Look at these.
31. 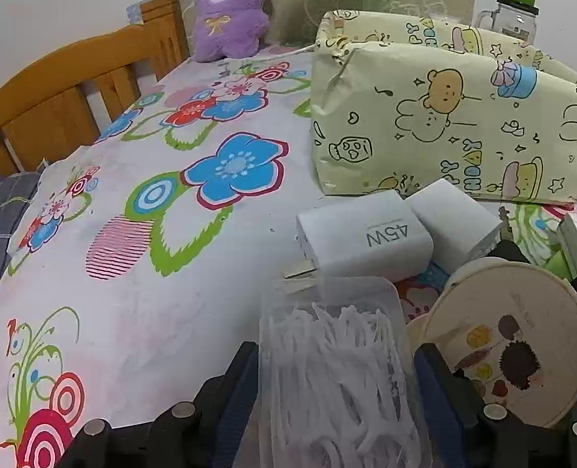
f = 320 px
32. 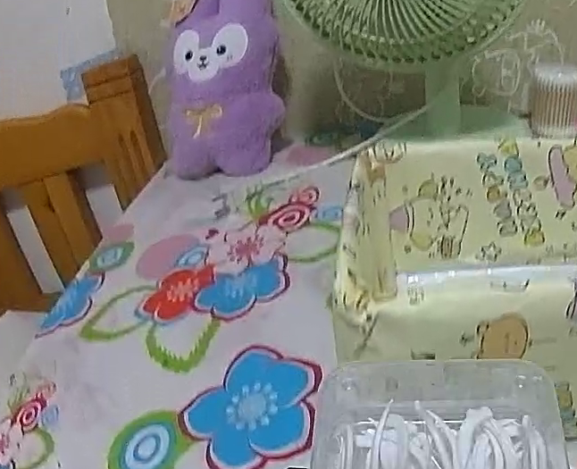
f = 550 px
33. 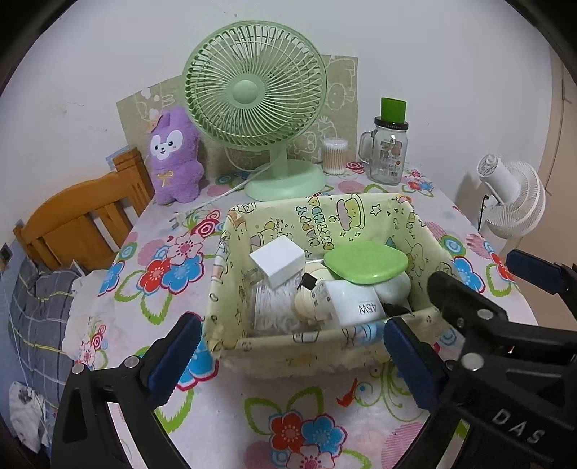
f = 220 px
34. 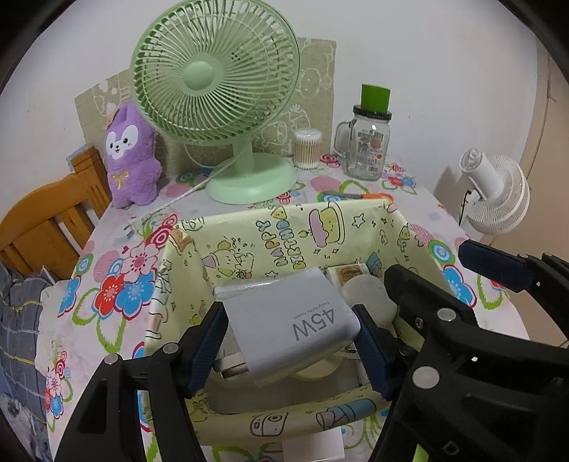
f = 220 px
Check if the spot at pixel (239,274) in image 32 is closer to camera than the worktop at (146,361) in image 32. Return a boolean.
False
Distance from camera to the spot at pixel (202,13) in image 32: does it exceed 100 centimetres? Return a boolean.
False
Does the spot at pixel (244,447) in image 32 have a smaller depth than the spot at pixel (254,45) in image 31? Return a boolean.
True
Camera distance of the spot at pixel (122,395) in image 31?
12.8 centimetres.
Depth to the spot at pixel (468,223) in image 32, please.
32.9 centimetres.
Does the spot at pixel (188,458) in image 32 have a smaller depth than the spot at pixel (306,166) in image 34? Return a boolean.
True
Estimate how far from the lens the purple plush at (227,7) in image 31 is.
42.0 centimetres.
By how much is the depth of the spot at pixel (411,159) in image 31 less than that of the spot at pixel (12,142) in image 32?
53.9 centimetres.
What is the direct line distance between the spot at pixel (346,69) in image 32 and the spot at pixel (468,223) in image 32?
36.3 centimetres.
